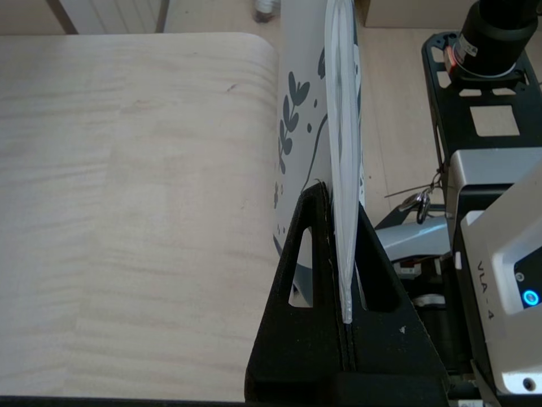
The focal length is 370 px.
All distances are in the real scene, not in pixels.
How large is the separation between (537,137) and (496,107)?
65 mm

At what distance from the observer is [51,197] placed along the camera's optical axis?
27.0cm

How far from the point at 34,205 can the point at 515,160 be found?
498 millimetres

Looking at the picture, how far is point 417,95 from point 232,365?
125.5 centimetres

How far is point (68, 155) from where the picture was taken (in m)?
0.286

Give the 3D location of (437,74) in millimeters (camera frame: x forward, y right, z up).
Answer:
(516, 238, 185)

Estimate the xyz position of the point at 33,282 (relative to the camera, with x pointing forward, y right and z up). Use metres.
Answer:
(0.242, -0.151, -0.050)

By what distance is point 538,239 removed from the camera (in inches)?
12.39

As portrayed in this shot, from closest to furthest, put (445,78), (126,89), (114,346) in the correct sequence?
1. (114,346)
2. (126,89)
3. (445,78)

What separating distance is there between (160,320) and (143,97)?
0.593 feet

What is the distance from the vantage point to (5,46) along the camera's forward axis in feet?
1.108

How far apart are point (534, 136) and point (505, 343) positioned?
10.85 inches

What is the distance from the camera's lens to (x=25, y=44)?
0.338 metres

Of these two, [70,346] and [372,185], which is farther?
[372,185]

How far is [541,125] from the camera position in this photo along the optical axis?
1.511ft

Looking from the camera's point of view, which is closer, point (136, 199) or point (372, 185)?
point (136, 199)

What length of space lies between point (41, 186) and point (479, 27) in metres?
0.499

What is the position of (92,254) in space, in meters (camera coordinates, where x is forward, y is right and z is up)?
(0.249, -0.117, -0.034)

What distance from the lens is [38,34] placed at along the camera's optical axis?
1.136 feet

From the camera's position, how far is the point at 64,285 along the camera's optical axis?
0.241 m

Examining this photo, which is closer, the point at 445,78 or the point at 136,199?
the point at 136,199

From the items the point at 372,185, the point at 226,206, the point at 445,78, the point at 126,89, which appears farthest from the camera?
the point at 372,185

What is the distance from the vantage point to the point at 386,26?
137.4 cm
